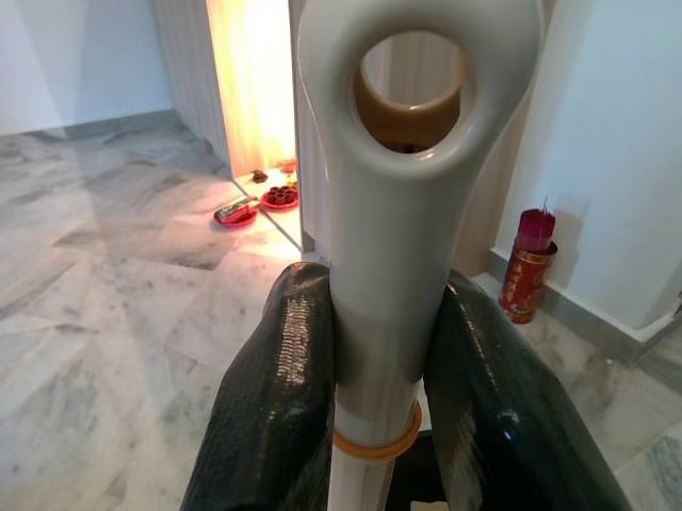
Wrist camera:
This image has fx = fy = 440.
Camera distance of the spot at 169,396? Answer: around 95.7 centimeters
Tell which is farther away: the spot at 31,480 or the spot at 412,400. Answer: the spot at 31,480
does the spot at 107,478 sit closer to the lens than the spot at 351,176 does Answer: nope
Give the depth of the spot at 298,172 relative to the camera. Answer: around 124.9 centimeters
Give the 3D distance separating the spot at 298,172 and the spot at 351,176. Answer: around 121.7 centimeters
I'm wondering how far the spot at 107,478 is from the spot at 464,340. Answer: around 98.2 centimeters
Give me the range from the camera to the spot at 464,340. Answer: around 7.1 centimeters
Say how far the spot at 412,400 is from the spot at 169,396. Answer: around 99.2 centimeters
